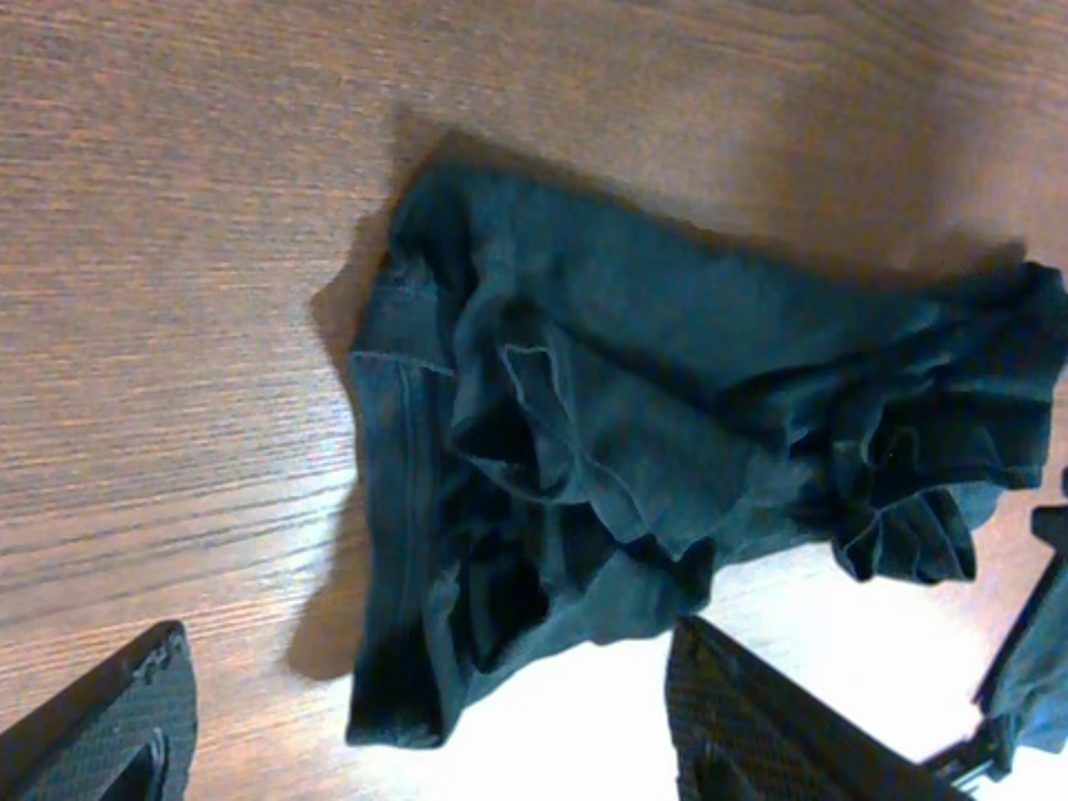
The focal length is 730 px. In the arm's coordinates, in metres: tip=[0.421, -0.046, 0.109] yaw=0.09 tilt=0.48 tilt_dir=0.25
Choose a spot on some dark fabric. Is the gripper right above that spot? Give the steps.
Dark fabric: at (659, 408)
Where the gripper would land: (230, 377)
Offset right in the picture ≈ 0.132 m
Offset up in the picture ≈ -0.024 m
Picture right, in the arm's axes = (cos(yaw), sin(yaw)) = (cos(0.09), sin(0.09)) = (0.996, 0.090)
Picture up, in the arm's axes = (-sin(yaw), cos(yaw)) = (-0.090, 0.996)
Move = offset right * picture right + offset up * picture up = 0.132 * (0.996, 0.090) + (-0.024) * (-0.090, 0.996) = (0.134, -0.012) m
Goal = tip + move = (0.421, -0.046) + (0.134, -0.012) = (0.555, -0.058) m
Length of the move = sqrt(0.134^2 + (-0.012)^2) = 0.135 m
Lined up (within 0.02 m)? 0.135 >= 0.02, so no
